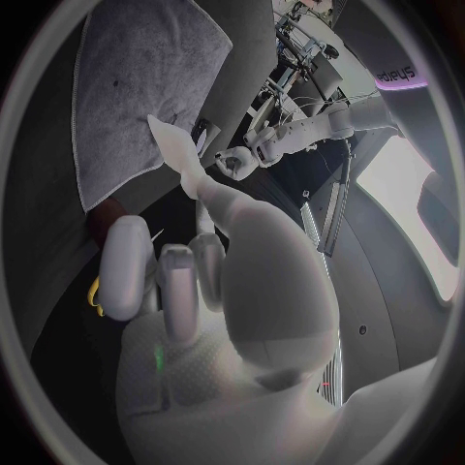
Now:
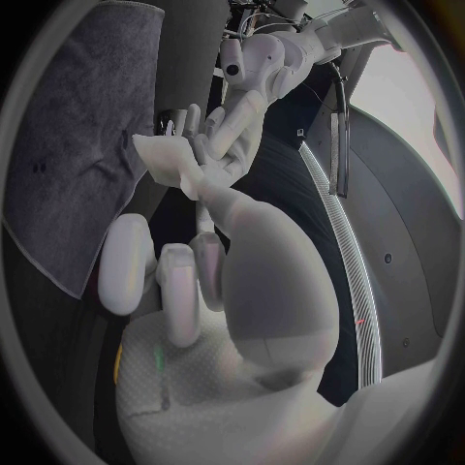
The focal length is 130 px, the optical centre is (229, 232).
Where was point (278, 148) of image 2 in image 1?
[282, 200]
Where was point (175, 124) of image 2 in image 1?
[208, 134]
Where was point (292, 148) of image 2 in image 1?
[295, 205]
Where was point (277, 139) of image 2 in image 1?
[284, 192]
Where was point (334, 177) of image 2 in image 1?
[324, 236]
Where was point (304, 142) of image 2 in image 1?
[307, 203]
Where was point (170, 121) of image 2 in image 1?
[205, 130]
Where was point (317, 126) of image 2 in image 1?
[322, 193]
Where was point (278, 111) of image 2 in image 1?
[291, 168]
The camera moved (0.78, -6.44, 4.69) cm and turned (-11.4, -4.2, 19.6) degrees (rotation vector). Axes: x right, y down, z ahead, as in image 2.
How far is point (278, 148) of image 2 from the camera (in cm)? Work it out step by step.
In image 1: (282, 200)
Lens distortion: too large to triangulate
Depth by eye ≈ 181.1 cm
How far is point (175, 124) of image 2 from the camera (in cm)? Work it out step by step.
In image 1: (208, 134)
Lens distortion: too large to triangulate
Depth by eye ≈ 33.2 cm
